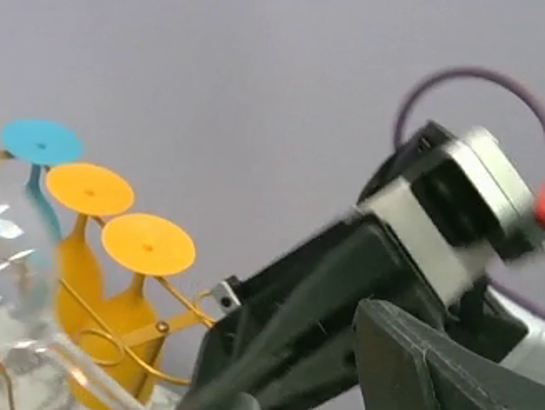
The camera is separated from pixel (332, 184) by 796 mm.
For pixel (524, 75) versus pixel (217, 212), closer to the camera is pixel (524, 75).
Between pixel (524, 344) and pixel (432, 334), the one that lies farther from the camera is pixel (524, 344).
The segment joining pixel (524, 344) and pixel (432, 334) has a length of 343 mm.
Taking depth into account, pixel (112, 82) and pixel (250, 184) are 215 mm apart.
